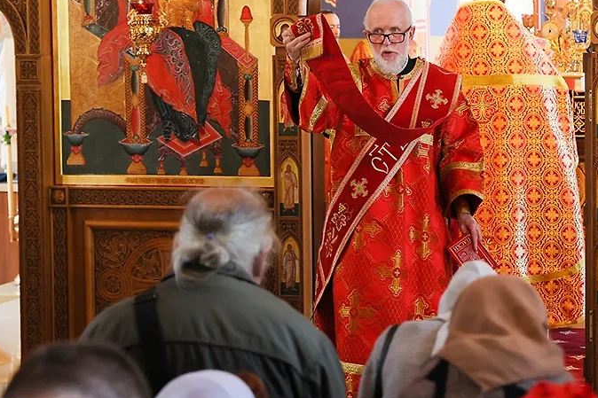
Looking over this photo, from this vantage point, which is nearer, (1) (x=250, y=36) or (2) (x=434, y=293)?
(2) (x=434, y=293)

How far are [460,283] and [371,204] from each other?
223 centimetres

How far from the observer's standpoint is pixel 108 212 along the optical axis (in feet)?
20.2

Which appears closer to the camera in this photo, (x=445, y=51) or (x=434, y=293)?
(x=434, y=293)

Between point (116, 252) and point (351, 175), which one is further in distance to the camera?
point (116, 252)

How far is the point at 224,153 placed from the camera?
6.03 metres

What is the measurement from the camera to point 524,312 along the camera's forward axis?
2.16 m

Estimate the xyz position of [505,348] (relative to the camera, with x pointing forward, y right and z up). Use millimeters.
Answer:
(2148, 376, -274)

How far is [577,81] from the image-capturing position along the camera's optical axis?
31.2ft

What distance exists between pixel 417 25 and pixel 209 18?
4987mm

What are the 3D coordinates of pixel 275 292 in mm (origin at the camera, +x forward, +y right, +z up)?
(5967, -118, -469)

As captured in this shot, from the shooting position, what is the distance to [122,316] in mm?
2602

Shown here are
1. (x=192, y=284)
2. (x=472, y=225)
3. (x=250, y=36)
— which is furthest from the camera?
(x=250, y=36)

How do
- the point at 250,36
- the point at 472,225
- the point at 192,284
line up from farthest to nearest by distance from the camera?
1. the point at 250,36
2. the point at 472,225
3. the point at 192,284

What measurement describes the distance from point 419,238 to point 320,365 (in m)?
2.32

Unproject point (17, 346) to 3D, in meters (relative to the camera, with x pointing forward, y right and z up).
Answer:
(7.34, -1.73, -0.90)

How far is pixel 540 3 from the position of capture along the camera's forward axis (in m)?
12.9

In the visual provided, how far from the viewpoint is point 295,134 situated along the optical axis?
584 cm

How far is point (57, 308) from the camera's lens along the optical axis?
243 inches

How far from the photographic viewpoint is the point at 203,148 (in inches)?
238

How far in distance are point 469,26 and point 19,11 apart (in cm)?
247

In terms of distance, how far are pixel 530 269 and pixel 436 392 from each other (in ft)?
15.3

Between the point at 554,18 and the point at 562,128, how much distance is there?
145 inches
